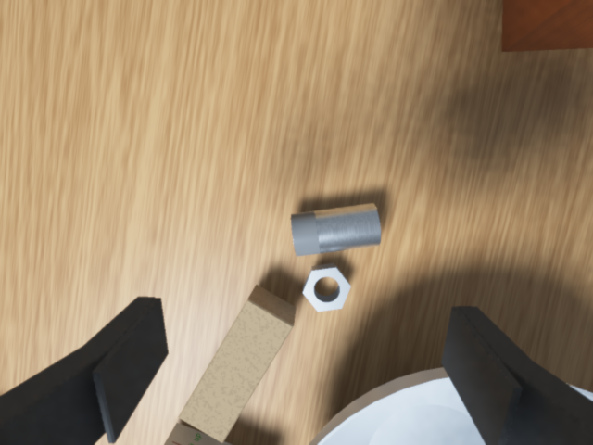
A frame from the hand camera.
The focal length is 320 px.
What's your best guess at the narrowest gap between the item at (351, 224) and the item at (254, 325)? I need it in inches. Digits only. 1.3
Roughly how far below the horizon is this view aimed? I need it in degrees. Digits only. 85
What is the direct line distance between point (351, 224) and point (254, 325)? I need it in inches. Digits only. 3.1
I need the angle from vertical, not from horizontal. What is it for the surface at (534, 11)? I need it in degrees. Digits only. 0
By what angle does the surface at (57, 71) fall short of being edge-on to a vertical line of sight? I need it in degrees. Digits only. 90
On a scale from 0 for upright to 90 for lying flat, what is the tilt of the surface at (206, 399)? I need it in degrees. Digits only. 90
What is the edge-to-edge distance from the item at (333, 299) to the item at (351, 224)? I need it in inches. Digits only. 0.4
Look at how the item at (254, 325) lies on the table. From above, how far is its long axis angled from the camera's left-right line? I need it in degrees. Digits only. 60
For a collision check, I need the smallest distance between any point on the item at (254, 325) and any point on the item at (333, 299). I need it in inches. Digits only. 0.5
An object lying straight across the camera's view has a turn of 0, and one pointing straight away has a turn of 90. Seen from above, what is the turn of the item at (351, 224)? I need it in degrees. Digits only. 8
